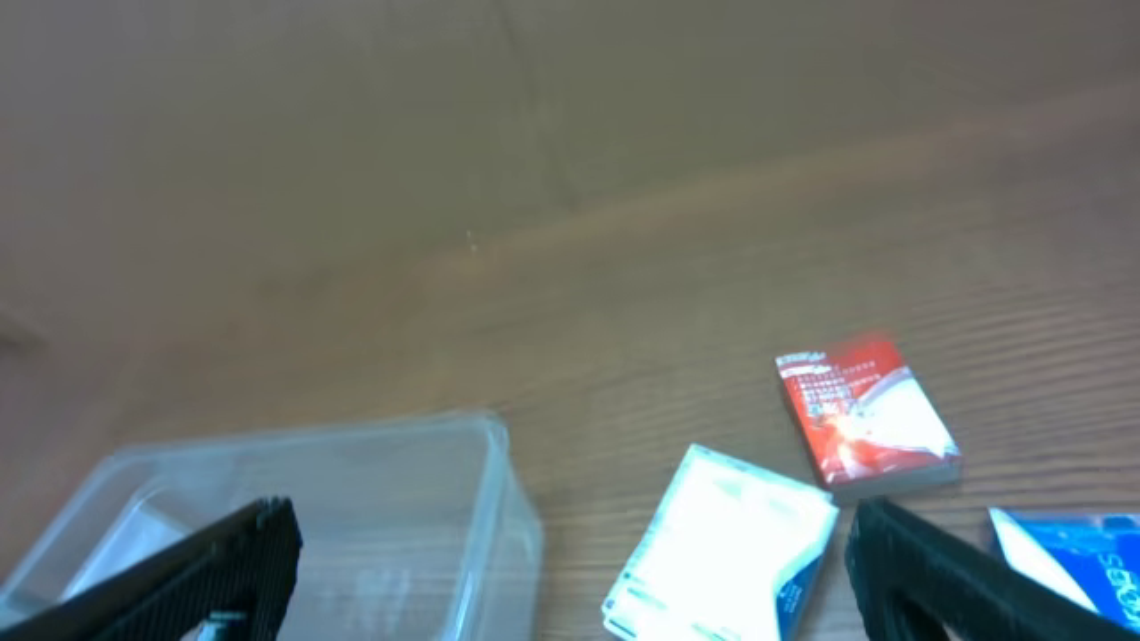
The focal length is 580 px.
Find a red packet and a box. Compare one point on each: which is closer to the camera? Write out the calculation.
Red packet: at (880, 442), depth: about 31.3 cm
Box: at (421, 531), depth: about 40.3 cm
Compare the depths: 31.3 < 40.3
Closer to the camera: red packet
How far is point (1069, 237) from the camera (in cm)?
40.2
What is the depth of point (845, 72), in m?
0.538
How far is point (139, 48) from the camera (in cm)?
54.9
